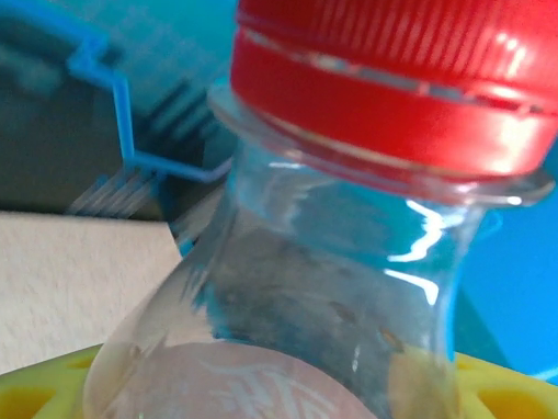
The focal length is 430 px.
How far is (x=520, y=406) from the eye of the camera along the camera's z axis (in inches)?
2.81

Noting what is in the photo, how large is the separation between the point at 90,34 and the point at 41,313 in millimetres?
341

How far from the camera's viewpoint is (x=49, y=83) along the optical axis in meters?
0.414

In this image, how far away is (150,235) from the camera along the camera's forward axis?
78.3 cm

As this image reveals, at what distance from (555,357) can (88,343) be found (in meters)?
0.644

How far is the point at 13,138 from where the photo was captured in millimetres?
454

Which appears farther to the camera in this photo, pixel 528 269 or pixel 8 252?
pixel 528 269

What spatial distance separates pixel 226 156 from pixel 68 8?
0.399 meters

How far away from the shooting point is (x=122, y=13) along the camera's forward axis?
38.7 cm

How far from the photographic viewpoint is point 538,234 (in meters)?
0.631

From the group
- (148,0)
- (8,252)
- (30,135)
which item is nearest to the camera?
(148,0)

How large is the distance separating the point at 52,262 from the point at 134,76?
0.943 feet

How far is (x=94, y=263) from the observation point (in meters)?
0.633

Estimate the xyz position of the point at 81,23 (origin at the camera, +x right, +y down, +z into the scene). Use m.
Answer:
(-0.179, -0.168, 0.374)

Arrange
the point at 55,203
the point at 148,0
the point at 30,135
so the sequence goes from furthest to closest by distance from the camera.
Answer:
the point at 55,203
the point at 30,135
the point at 148,0

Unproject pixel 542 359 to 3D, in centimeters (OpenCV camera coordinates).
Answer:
(37.4, 21.3, 62.1)

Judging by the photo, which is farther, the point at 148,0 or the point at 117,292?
the point at 117,292

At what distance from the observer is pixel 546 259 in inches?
24.60

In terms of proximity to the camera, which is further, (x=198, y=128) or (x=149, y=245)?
(x=149, y=245)

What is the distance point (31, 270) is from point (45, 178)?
0.121 meters

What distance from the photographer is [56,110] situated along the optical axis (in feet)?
1.475

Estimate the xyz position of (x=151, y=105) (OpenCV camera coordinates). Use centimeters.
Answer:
(-15.8, -12.9, 52.3)

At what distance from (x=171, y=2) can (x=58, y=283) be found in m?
0.388
